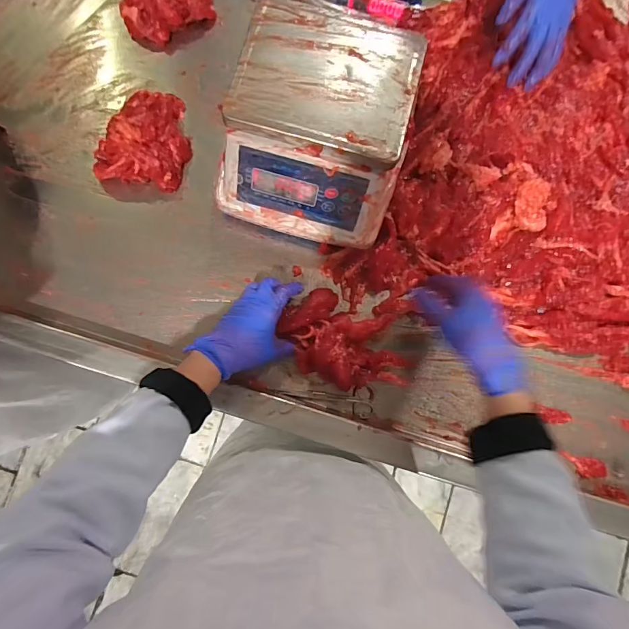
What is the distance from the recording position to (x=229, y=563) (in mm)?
216

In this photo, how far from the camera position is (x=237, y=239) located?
591 millimetres

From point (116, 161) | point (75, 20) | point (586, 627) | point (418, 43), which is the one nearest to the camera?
point (586, 627)

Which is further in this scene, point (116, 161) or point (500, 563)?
point (116, 161)

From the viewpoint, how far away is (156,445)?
0.361 meters

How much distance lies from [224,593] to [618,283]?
624mm

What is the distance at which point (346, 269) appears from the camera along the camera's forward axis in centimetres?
59.3

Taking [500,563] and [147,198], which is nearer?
[500,563]

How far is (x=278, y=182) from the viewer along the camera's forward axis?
51.8cm

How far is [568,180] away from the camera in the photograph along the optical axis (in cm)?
56.9

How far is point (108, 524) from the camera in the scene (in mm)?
321

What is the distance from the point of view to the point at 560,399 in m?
0.576

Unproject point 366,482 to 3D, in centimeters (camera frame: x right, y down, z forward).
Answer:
(5.4, 17.8, 41.8)

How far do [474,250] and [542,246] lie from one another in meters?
0.089

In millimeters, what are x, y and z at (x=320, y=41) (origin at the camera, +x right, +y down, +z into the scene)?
(6, -318, 482)

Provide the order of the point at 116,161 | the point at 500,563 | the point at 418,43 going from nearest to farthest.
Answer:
1. the point at 500,563
2. the point at 418,43
3. the point at 116,161

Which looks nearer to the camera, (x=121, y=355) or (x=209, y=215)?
(x=121, y=355)

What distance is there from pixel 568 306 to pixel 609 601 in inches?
14.87

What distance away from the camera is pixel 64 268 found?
0.575m

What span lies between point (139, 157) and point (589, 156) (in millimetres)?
613

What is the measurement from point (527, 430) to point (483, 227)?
0.984 ft

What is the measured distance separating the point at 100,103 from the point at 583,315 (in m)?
0.779

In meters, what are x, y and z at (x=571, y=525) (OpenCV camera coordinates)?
(0.221, 0.182, 0.347)
